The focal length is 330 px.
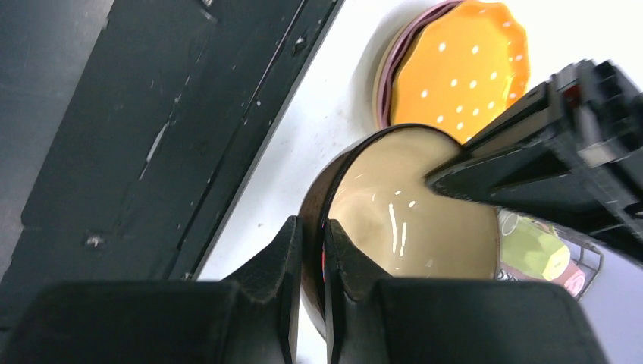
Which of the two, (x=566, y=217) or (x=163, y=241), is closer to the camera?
(x=566, y=217)

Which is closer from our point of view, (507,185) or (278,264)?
(278,264)

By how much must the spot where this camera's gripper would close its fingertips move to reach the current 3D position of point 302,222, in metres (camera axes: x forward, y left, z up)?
(-0.007, 0.004, 0.000)

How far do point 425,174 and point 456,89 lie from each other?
21.8 cm

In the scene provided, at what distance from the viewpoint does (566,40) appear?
0.502m

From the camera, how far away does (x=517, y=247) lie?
507 millimetres

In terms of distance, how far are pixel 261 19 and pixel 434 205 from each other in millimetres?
228

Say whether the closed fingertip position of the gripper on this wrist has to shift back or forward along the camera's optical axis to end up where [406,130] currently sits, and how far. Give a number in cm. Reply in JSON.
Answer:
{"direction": "forward", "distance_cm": 2.3}

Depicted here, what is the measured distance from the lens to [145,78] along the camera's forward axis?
278 millimetres

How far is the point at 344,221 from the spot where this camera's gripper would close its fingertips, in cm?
5.7

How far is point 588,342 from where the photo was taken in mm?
30

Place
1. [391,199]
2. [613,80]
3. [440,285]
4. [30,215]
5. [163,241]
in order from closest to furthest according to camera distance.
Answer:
[440,285] → [613,80] → [391,199] → [30,215] → [163,241]

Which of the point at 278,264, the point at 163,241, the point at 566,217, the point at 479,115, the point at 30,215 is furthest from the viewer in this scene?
the point at 479,115

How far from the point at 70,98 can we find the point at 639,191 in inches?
14.25

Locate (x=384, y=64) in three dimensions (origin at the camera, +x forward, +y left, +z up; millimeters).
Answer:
(340, -68, 122)

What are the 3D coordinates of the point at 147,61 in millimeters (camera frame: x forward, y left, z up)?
(275, 144, 101)

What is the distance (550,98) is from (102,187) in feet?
1.107

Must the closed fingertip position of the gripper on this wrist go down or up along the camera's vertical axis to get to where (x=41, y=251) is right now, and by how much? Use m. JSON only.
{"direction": "down", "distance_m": 0.044}

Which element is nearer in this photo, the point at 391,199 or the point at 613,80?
the point at 613,80

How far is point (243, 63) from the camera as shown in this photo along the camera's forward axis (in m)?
0.311

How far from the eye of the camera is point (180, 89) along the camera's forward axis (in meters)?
0.294

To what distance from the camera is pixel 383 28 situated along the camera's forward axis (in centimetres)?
36.1

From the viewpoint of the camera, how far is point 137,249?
328 mm

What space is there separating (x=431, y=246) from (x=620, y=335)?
662 millimetres

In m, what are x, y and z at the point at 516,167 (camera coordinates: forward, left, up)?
(0.163, -0.099, 0.007)

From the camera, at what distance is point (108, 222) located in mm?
306

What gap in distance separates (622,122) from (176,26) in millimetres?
300
